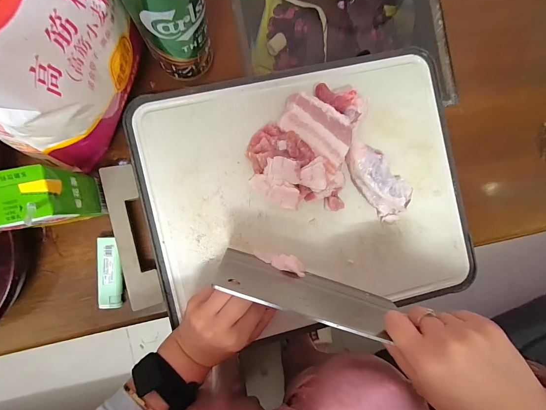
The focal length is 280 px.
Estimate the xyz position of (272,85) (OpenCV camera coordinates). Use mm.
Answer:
(-1, -138, 322)

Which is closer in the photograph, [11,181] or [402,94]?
[11,181]

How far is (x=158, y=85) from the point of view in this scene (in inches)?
12.76

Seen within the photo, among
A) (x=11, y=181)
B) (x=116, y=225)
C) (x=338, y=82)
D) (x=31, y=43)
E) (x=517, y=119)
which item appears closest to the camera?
(x=31, y=43)

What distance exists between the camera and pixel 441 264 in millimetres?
345

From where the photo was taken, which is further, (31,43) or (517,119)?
(517,119)

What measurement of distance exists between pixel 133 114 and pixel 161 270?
17.4cm

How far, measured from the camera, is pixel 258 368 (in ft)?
2.064

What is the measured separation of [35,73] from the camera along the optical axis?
6.50 inches

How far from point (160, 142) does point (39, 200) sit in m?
0.130

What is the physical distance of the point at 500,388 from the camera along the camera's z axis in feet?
0.603

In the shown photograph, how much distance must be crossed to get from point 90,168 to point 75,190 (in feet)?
0.232

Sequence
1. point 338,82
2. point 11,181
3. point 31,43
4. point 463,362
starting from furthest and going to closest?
point 338,82, point 11,181, point 463,362, point 31,43

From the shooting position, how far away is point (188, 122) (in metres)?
0.311

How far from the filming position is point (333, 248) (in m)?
0.328

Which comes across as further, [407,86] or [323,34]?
[323,34]

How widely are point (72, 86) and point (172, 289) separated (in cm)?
21.4

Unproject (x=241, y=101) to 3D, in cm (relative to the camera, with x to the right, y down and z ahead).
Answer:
(-3.6, -11.8, 31.7)

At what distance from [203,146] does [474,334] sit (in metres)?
0.293

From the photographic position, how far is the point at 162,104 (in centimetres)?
31.0

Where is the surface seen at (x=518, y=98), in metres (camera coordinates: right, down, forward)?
(0.328, -0.143, 0.380)

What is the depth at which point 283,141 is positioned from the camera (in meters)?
0.293

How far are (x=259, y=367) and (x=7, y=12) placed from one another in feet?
2.255
